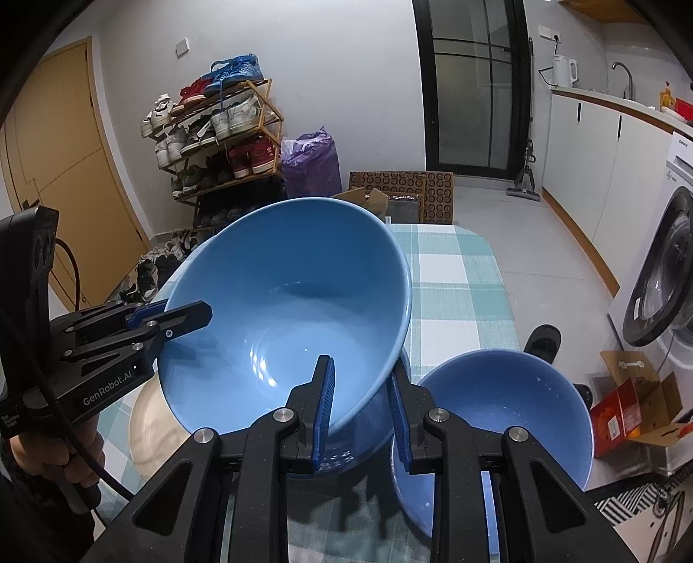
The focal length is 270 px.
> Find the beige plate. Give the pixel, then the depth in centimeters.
152,429, 24.4 cm
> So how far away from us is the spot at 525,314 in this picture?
Depth: 87.5 cm.
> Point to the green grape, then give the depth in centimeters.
The camera can't see the green grape from here.
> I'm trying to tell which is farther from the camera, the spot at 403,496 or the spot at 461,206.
The spot at 461,206 is the more distant one.
